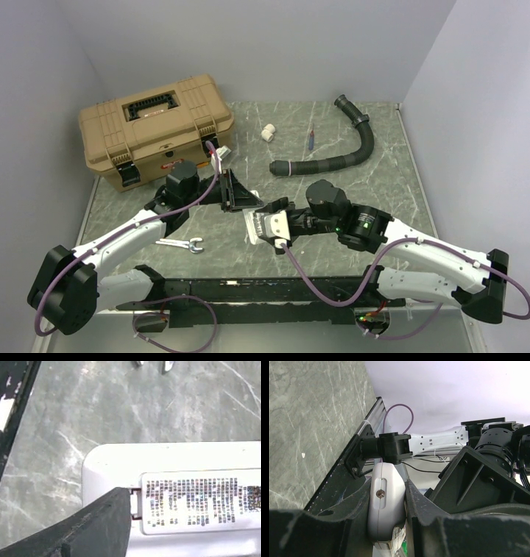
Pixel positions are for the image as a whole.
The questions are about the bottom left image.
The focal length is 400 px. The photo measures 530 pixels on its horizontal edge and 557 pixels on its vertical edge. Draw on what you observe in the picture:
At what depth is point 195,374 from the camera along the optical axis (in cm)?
43.2

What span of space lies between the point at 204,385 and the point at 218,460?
290 millimetres

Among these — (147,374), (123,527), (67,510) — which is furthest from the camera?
(147,374)

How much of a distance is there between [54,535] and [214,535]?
2.94 inches

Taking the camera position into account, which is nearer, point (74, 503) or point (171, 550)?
point (171, 550)

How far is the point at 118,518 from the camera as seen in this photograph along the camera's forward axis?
13.6 cm

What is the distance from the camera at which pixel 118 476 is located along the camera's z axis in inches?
6.23

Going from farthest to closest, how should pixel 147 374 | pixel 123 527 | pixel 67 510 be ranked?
pixel 147 374
pixel 67 510
pixel 123 527

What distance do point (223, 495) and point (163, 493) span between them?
2.4 centimetres

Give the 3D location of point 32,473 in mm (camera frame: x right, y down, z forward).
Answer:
(-80, 12, 363)

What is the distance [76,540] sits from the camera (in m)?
0.10

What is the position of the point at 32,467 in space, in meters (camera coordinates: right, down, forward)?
(-0.080, 0.007, 0.365)

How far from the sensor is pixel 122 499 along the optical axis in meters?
0.14

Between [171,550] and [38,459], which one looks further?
[38,459]

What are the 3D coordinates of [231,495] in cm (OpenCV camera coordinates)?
(4.0, 1.5, 15.5)

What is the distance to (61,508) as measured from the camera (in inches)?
14.37

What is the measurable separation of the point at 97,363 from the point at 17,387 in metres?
0.08

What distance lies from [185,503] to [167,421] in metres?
0.27

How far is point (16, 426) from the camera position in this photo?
366 millimetres

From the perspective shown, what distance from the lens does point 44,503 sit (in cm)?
36.2

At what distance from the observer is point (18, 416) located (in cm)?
36.8

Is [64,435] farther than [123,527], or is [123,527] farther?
[64,435]

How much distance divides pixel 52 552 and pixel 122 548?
1.99 inches
